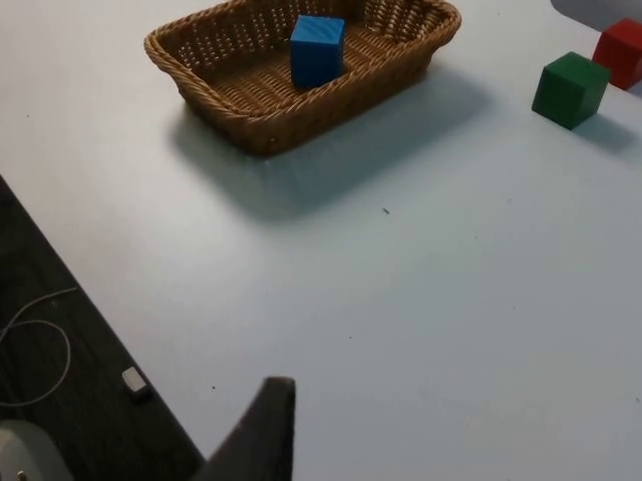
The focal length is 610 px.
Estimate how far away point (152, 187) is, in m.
0.565
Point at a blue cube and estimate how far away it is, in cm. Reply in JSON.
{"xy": [316, 48], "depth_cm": 61.9}
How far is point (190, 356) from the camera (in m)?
0.445
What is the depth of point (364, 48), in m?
0.713
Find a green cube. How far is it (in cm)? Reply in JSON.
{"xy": [571, 88], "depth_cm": 60.5}
